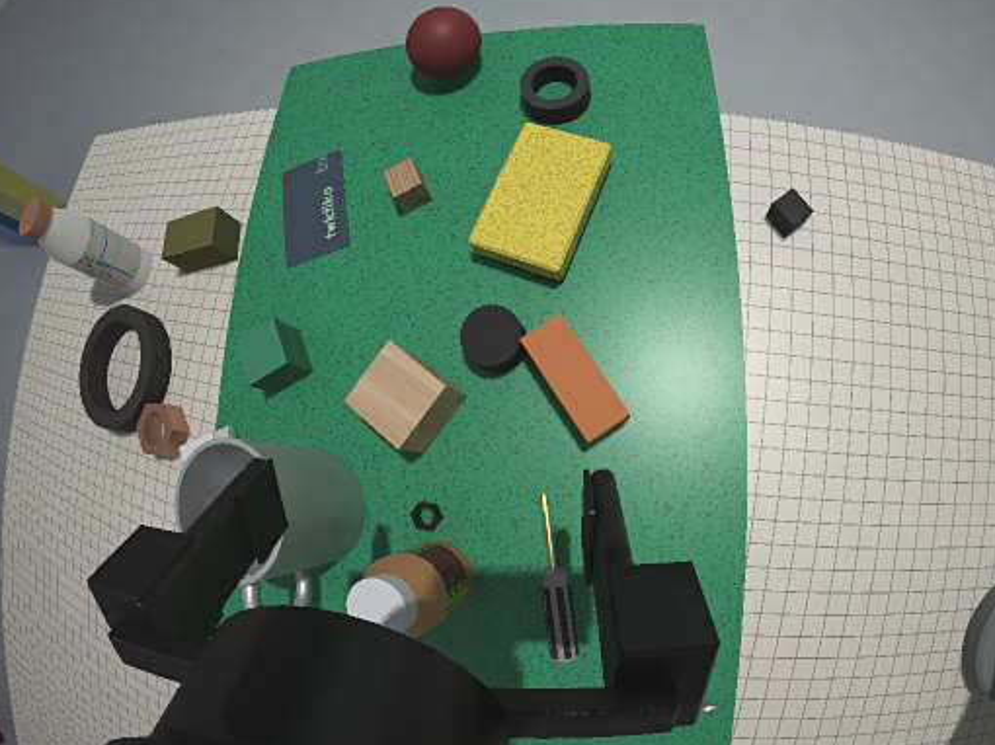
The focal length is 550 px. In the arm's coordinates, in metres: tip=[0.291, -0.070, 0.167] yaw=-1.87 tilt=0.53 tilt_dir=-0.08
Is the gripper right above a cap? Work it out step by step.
Cap: pixel (492, 338)
Going straight down, the gripper lands at: (525, 485)
Offset right in the picture ≈ -0.015 m
Offset up in the picture ≈ 0.082 m
Picture right, in the arm's axes = (cos(yaw), sin(yaw)) = (cos(-1.87), sin(-1.87)) = (-0.295, -0.956)
Picture up, in the arm's axes = (-sin(yaw), cos(yaw)) = (0.956, -0.295)
Move = offset right · picture right + offset up · picture up = -0.015 · (-0.295, -0.956) + 0.082 · (0.956, -0.295) = (0.083, -0.010) m
Goal = tip + move = (0.291, -0.070) + (0.083, -0.010) = (0.374, -0.080) m
Length of the move = √(0.083² + (-0.010)²) = 0.084 m
Lined up (within 0.02 m)? 0.084 ≥ 0.02, so no
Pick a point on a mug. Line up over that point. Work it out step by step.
Mug: pixel (309, 502)
Going straight down, the gripper lands at: (525, 485)
Offset right in the picture ≈ -0.101 m
Offset up in the picture ≈ -0.011 m
Picture right, in the arm's axes = (cos(yaw), sin(yaw)) = (cos(-1.87), sin(-1.87)) = (-0.295, -0.956)
Picture up, in the arm's axes = (-sin(yaw), cos(yaw)) = (0.956, -0.295)
Move = offset right · picture right + offset up · picture up = -0.101 · (-0.295, -0.956) + (-0.011) · (0.956, -0.295) = (0.019, 0.100) m
Goal = tip + move = (0.291, -0.070) + (0.019, 0.100) = (0.310, 0.030) m
Length of the move = √(0.019² + 0.100²) = 0.102 m
Lined up before moving (within 0.02 m)? 0.102 ≥ 0.02, so no
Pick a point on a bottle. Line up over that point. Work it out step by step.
Bottle: pixel (414, 588)
Going straight down, the gripper lands at: (525, 485)
Offset right in the picture ≈ -0.039 m
Offset up in the picture ≈ -0.048 m
Picture right, in the arm's axes = (cos(yaw), sin(yaw)) = (cos(-1.87), sin(-1.87)) = (-0.295, -0.956)
Picture up, in the arm's axes = (-sin(yaw), cos(yaw)) = (0.956, -0.295)
Move = offset right · picture right + offset up · picture up = -0.039 · (-0.295, -0.956) + (-0.048) · (0.956, -0.295) = (-0.034, 0.051) m
Goal = tip + move = (0.291, -0.070) + (-0.034, 0.051) = (0.257, -0.019) m
Length of the move = √((-0.034)² + 0.051²) = 0.061 m
Lined up before moving (within 0.02 m)? 0.061 ≥ 0.02, so no
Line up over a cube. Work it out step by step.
Cube: pixel (404, 398)
Going straight down, the gripper lands at: (525, 485)
Offset right in the picture ≈ -0.058 m
Offset up in the picture ≈ 0.046 m
Picture right, in the arm's axes = (cos(yaw), sin(yaw)) = (cos(-1.87), sin(-1.87)) = (-0.295, -0.956)
Picture up, in the arm's axes = (-sin(yaw), cos(yaw)) = (0.956, -0.295)
Move = offset right · picture right + offset up · picture up = -0.058 · (-0.295, -0.956) + 0.046 · (0.956, -0.295) = (0.061, 0.042) m
Goal = tip + move = (0.291, -0.070) + (0.061, 0.042) = (0.352, -0.028) m
Length of the move = √(0.061² + 0.042²) = 0.074 m
Lined up before moving (within 0.02 m)? 0.074 ≥ 0.02, so no
